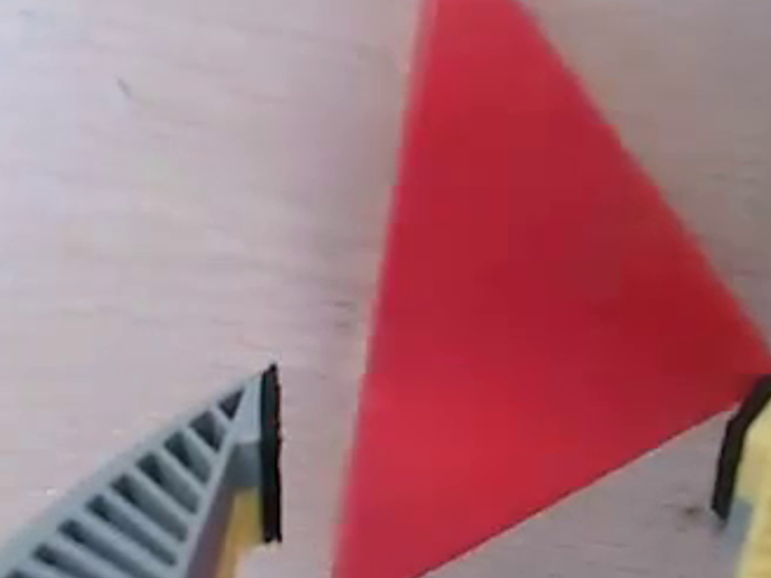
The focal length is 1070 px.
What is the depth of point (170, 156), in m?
0.12
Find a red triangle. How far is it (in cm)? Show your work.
Location: (558, 330)
Edges: (383, 265), (750, 324)
Size in the image = √((750 - 383)² + (324 - 265)²) = 372 px
Real size ≈ 4.4 cm
Distance from the camera = focal length · real size / size in the image = 1070 · 4.4 / 372 = 12.7 cm
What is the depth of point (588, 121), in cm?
11.7
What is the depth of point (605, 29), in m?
0.11
